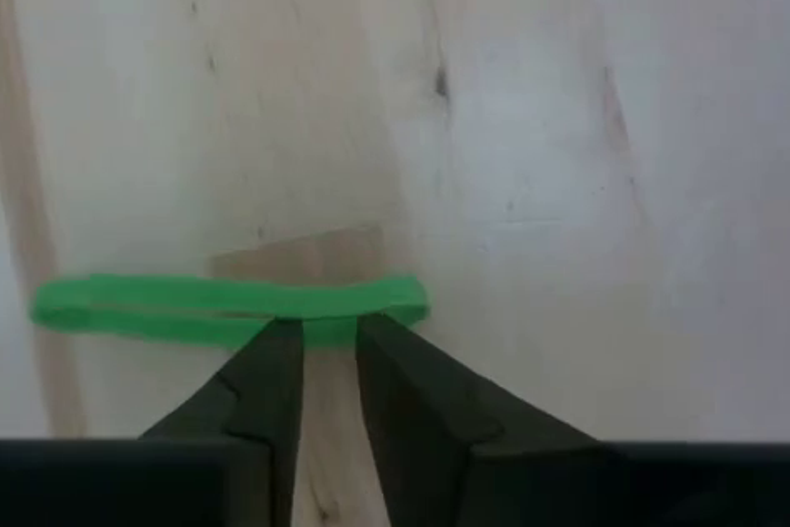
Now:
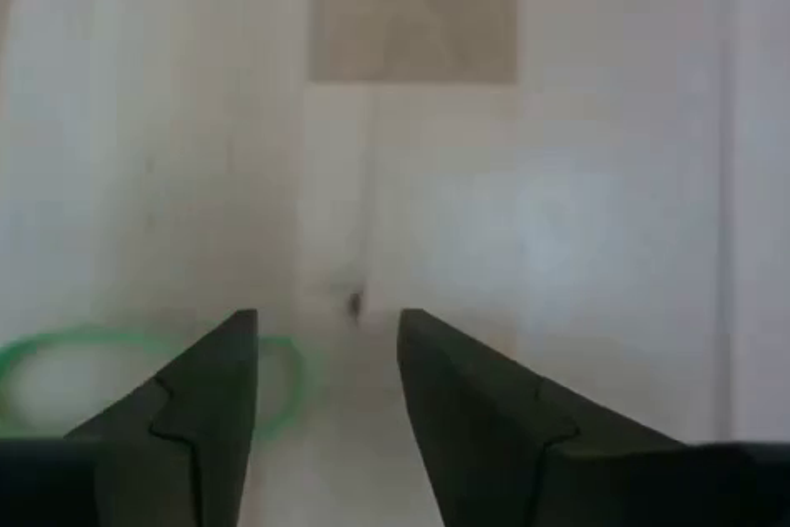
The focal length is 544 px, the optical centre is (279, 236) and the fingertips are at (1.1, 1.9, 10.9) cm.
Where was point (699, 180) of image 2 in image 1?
out of view
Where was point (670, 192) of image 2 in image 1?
out of view
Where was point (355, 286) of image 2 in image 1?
[437, 64]
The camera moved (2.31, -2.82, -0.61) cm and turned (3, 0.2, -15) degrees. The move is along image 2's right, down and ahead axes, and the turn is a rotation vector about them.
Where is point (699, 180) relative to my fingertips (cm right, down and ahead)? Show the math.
Same point in image 1: out of view, so can't triangulate
Estimated depth ≈ 11.3 cm
Right of the camera = (x − centre x) × depth ÷ focal length = (699 − 279) × 11.3 ÷ 544 = 8.7 cm
Down from the camera = (y − centre y) × depth ÷ focal length = (180 − 236) × 11.3 ÷ 544 = -1.2 cm
From the fingertips = (right, down, depth) − fingertips = (8.7, -1.2, 11.3) − (1.1, 1.9, 10.9) = (7.6, -3.1, 0.4) cm
Between the fingers? no
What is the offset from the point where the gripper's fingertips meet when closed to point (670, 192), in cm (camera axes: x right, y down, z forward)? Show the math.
Same point in image 1: out of view, so can't triangulate
Estimated depth ≈ 11.3 cm
Right of the camera = (x − centre x) × depth ÷ focal length = (670 − 279) × 11.3 ÷ 544 = 8.1 cm
Down from the camera = (y − centre y) × depth ÷ focal length = (192 − 236) × 11.3 ÷ 544 = -0.9 cm
From the fingertips = (right, down, depth) − fingertips = (8.1, -0.9, 11.3) − (1.1, 1.9, 10.9) = (7.0, -2.8, 0.4) cm
Between the fingers? no
